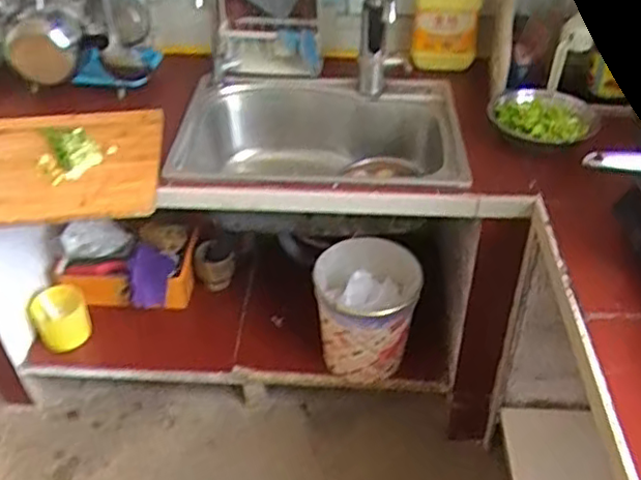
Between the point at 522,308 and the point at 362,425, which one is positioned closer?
the point at 522,308

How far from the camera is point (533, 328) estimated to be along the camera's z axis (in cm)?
137.5

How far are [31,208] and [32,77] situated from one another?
1.319 feet

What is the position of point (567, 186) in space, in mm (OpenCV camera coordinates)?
(494, -107, 1317)

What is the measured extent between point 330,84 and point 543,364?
0.783 metres

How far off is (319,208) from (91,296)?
72.5cm

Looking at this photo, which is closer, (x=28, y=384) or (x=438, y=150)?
(x=438, y=150)

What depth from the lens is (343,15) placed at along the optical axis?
5.230ft

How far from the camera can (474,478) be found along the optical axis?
5.136 ft

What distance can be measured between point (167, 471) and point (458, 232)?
1045 mm

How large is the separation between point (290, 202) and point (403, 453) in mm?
706

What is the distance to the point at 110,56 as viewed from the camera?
1.377 m

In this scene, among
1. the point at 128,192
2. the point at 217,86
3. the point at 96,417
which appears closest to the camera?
the point at 128,192

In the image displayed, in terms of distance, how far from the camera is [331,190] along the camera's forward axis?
1.248m

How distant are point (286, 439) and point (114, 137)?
2.766 ft

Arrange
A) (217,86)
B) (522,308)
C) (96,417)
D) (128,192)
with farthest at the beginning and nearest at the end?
1. (96,417)
2. (217,86)
3. (522,308)
4. (128,192)

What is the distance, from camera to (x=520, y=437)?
147.8 centimetres

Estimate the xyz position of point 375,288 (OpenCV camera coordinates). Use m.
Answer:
(0.126, 0.111, 1.518)

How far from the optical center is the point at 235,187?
1250 millimetres

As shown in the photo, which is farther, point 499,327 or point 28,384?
point 28,384

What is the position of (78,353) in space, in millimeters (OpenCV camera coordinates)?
(-607, 284, 1654)

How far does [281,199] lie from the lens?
1.241 meters

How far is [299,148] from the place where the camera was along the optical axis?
155.4 centimetres
